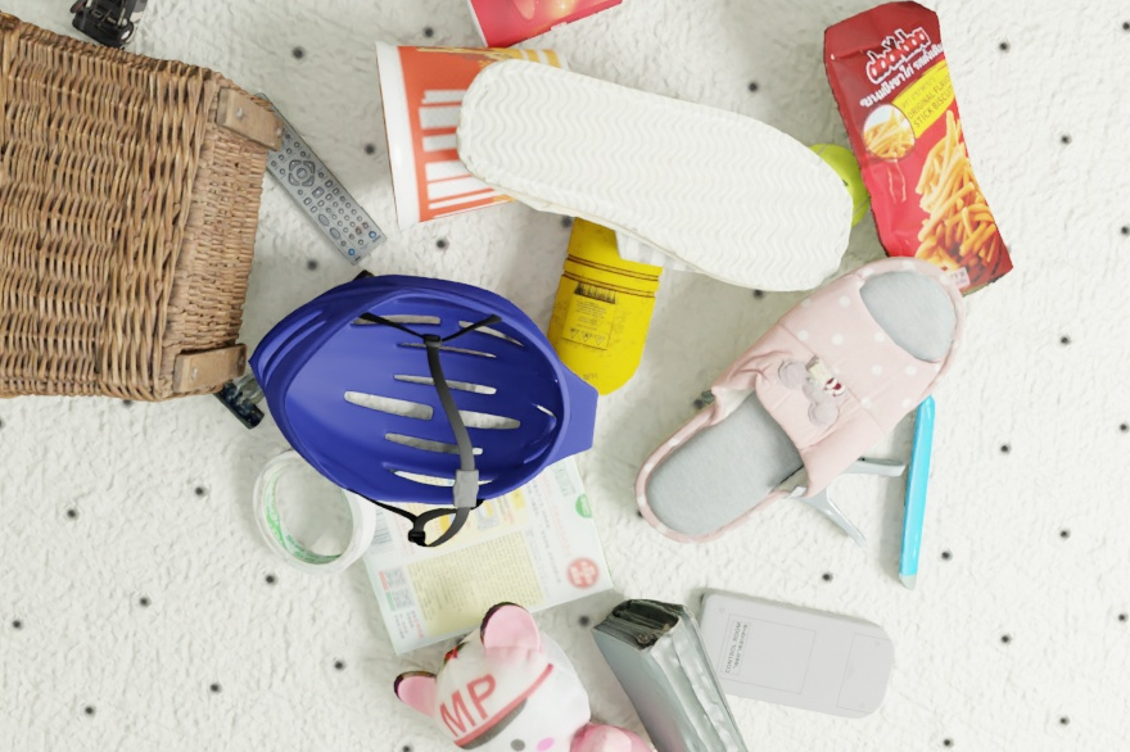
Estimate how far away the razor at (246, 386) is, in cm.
84.3
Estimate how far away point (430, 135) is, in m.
0.731
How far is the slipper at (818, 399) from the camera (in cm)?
80.7
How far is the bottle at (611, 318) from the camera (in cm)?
82.8
